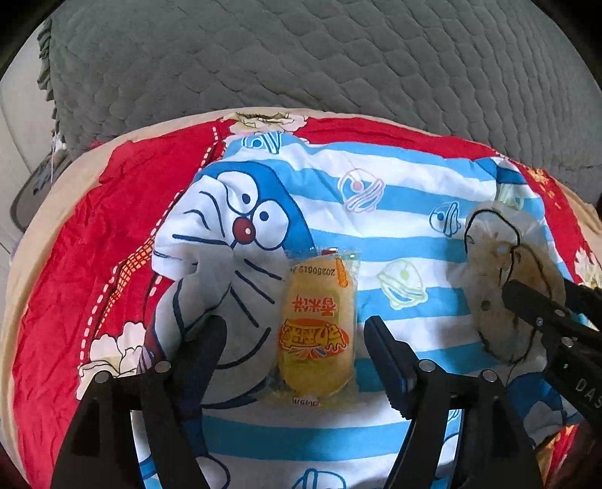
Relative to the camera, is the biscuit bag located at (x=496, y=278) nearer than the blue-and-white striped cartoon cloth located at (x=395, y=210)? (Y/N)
Y
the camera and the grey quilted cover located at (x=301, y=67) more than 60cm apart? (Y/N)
N
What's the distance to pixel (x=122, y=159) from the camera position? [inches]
About 9.0in
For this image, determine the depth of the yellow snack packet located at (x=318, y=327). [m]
About 0.113m
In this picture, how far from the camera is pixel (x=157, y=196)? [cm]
About 18.6cm
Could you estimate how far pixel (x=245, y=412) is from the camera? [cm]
About 11.0cm
